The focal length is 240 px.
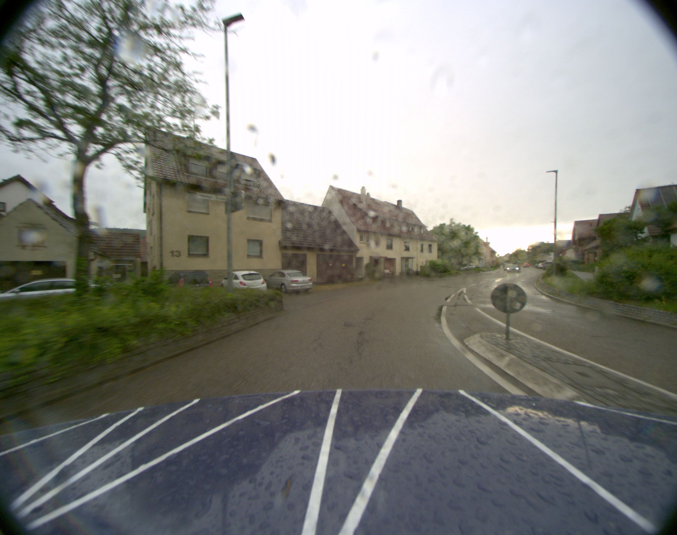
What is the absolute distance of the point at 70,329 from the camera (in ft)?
12.1

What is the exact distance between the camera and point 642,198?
910 inches

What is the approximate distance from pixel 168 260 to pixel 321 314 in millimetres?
11887

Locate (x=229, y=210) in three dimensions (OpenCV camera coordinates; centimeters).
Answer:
(-322, -174, 693)

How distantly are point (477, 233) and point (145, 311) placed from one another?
4759 centimetres

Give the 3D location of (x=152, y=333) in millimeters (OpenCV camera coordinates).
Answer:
(-3296, 1115, 4175)

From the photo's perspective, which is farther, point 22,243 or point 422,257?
point 422,257

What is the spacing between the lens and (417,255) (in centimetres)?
3319

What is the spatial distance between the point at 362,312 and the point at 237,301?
451cm

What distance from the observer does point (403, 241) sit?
101 feet

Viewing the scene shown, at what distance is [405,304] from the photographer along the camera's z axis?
1072 centimetres

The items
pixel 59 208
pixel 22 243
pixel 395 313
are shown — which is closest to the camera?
pixel 395 313

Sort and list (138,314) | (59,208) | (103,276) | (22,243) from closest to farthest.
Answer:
(138,314), (22,243), (103,276), (59,208)

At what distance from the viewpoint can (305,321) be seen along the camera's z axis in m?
7.24

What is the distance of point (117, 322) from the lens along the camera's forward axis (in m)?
4.10

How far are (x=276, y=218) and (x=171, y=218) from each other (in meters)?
6.97

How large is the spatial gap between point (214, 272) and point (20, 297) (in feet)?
26.0

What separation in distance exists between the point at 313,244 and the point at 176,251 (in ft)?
33.3

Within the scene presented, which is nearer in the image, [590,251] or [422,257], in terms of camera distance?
[422,257]

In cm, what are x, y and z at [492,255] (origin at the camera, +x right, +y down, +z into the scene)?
(4981, -470, 7738)

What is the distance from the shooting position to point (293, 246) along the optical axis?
19.8 m

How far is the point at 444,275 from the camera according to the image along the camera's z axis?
29.5m

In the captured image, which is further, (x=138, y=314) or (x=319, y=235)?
(x=319, y=235)
